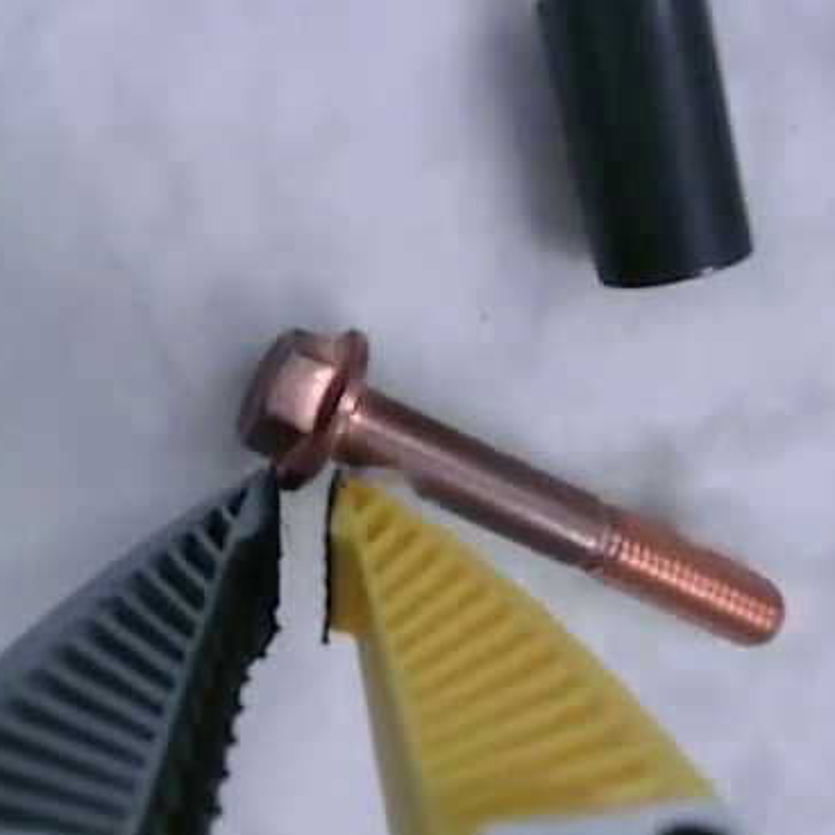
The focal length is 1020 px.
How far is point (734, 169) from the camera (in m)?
0.12
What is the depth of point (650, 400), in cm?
13.8
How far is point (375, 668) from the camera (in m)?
0.10
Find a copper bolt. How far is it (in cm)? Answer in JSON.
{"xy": [498, 491], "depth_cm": 13.0}
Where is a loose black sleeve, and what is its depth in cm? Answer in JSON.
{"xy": [645, 116], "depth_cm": 11.6}
